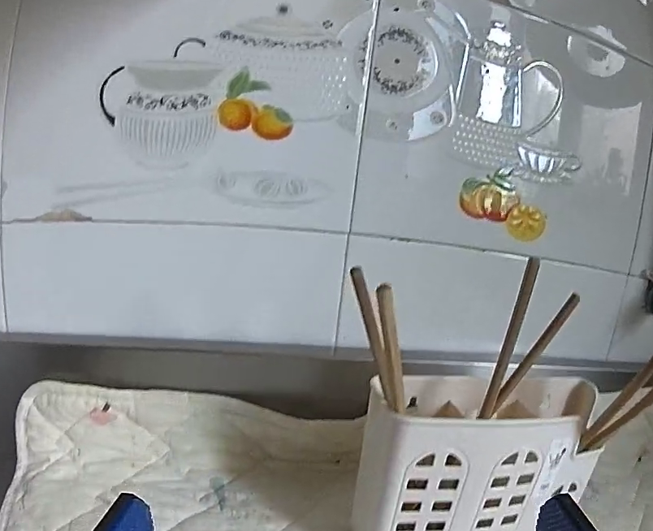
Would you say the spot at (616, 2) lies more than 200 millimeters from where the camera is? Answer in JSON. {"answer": true}
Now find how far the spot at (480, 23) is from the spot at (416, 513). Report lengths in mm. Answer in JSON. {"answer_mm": 432}
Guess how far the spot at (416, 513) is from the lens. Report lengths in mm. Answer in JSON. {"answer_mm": 305}
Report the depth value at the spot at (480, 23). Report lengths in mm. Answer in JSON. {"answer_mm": 427}
